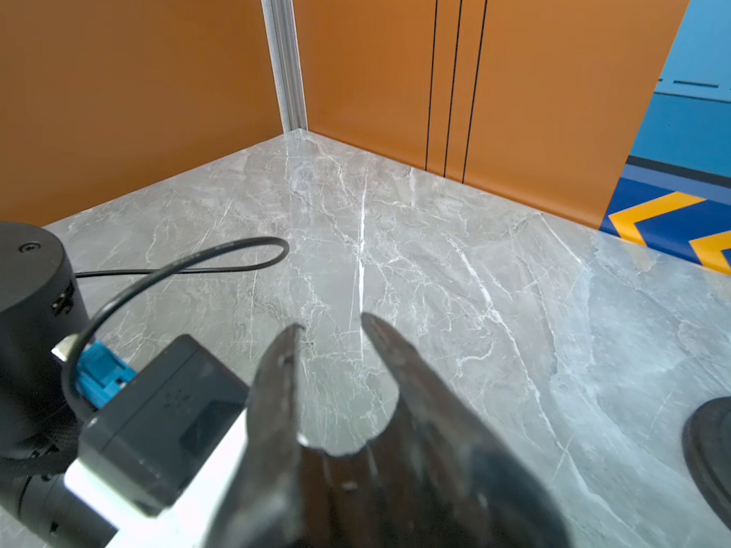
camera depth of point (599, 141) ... 43.5 centimetres.
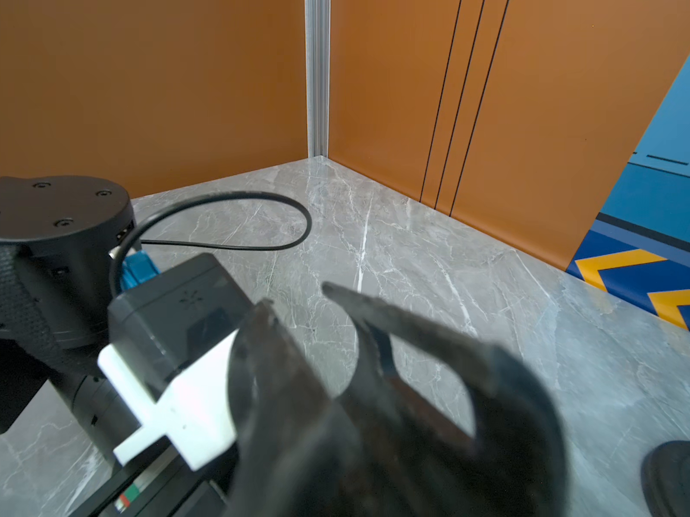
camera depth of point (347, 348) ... 30.1 centimetres.
